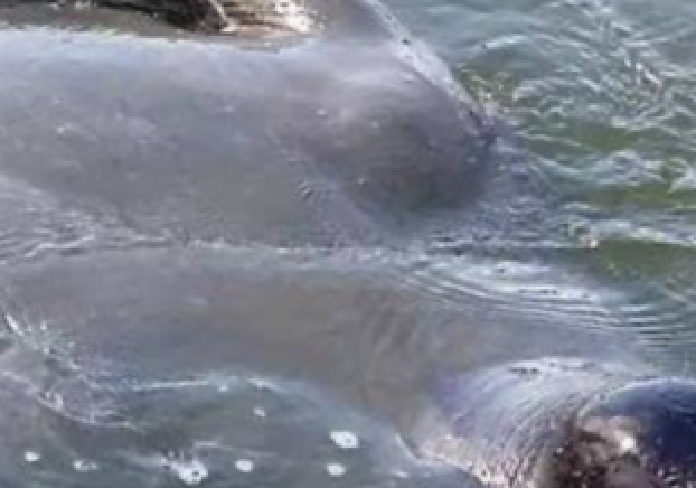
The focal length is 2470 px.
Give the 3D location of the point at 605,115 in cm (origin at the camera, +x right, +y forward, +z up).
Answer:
(80, 777, 40)

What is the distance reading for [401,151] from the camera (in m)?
6.64

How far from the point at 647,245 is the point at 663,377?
168 centimetres

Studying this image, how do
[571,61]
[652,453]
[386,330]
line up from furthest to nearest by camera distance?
[571,61], [386,330], [652,453]

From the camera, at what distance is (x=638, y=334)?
6518 millimetres

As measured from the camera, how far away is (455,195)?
6.70 meters

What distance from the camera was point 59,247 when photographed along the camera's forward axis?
6.09 meters

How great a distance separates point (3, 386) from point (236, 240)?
72 cm

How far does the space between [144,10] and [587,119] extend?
1.44 meters

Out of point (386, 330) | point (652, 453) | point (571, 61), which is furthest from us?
point (571, 61)

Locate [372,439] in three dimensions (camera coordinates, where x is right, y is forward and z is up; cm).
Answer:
(6, 564, -45)

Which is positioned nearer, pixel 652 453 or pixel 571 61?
pixel 652 453

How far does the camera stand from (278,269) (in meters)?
6.08

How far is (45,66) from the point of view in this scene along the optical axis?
6769mm

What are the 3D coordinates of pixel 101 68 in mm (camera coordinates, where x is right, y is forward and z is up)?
(-673, 6750, 480)

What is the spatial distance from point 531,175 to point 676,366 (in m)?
0.93

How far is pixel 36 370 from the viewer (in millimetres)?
5844

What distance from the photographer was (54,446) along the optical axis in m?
5.73

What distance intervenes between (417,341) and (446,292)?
0.29m

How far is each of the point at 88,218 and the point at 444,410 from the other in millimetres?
1095

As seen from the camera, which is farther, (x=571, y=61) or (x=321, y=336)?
(x=571, y=61)

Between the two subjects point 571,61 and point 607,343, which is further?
point 571,61

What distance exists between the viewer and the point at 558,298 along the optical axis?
6464 mm
